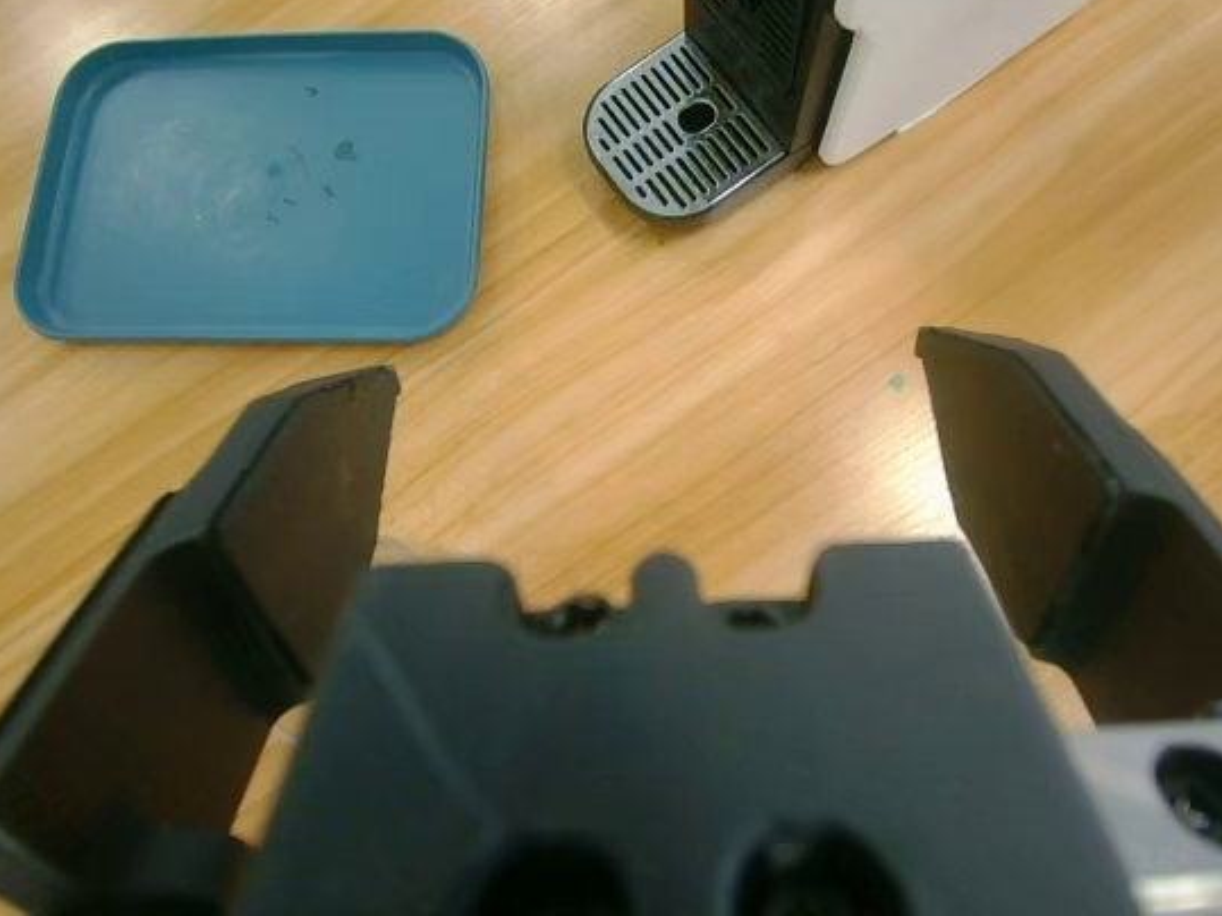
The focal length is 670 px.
[request] Could you tell me the width of the blue tray near [245, 189]?
[a] 23.9 centimeters
[b] 11.9 centimeters
[c] 5.9 centimeters
[reply] a
[request] Camera-to-blue tray near [245, 189] range?
[a] 133.3 centimeters
[b] 18.1 centimeters
[c] 68.6 centimeters
[d] 35.3 centimeters
[reply] d
